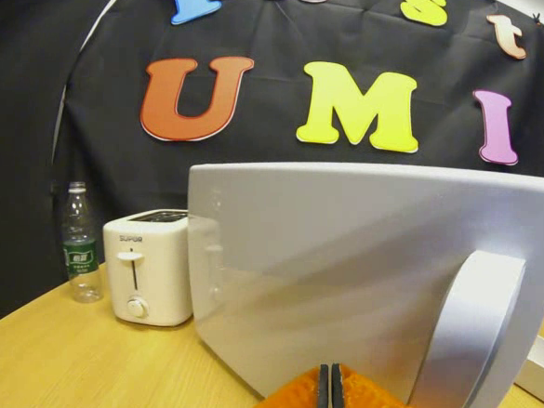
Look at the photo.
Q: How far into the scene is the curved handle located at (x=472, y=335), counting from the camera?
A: roughly 77 millimeters
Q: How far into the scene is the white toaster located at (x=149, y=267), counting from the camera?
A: roughly 355 millimeters
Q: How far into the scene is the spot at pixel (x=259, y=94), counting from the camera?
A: roughly 746 millimeters
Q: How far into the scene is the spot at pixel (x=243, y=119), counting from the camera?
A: roughly 744 millimeters
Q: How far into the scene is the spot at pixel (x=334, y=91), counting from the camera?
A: roughly 753 millimeters
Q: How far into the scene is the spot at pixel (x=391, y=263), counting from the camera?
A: roughly 126 millimeters
